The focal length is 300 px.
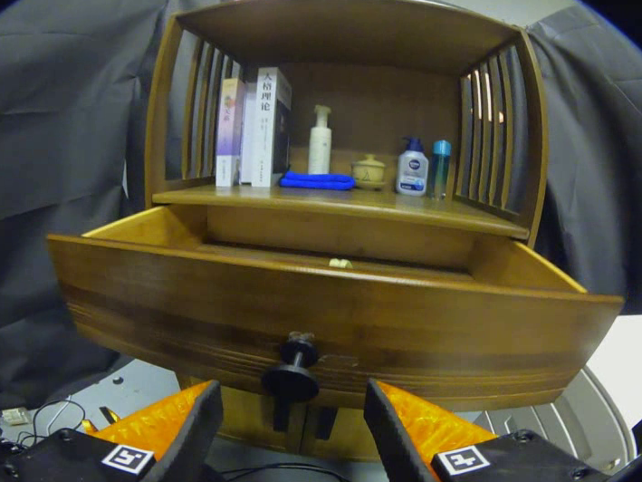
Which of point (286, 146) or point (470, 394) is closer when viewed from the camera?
point (470, 394)

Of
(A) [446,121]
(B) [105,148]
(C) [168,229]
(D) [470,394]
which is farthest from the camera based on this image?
(B) [105,148]

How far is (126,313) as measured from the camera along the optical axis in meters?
0.200

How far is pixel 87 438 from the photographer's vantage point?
0.050m

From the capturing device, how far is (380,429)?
10.2cm

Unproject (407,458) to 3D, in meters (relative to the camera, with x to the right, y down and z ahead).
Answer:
(0.030, 0.079, 0.067)

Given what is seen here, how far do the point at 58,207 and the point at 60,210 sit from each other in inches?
0.60

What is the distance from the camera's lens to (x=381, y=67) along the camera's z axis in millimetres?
597

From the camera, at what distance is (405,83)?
23.70 inches

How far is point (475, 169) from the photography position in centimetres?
52.5

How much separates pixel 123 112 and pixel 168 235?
2.556 ft

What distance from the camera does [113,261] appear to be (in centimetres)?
18.3

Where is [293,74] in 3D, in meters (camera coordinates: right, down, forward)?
(-0.058, -0.476, 0.624)

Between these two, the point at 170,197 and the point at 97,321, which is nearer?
the point at 97,321

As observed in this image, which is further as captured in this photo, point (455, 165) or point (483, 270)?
point (455, 165)

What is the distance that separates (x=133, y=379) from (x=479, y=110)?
1.244 metres

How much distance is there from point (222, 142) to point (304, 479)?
0.764 metres

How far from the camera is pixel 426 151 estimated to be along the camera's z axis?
641 mm

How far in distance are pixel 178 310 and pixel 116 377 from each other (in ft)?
2.870

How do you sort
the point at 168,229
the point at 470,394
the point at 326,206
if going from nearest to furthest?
the point at 470,394 → the point at 326,206 → the point at 168,229

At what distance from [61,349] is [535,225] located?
126.5 cm

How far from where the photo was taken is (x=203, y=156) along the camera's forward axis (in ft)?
1.700

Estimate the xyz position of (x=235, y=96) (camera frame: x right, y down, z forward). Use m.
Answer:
(-0.145, -0.301, 0.457)
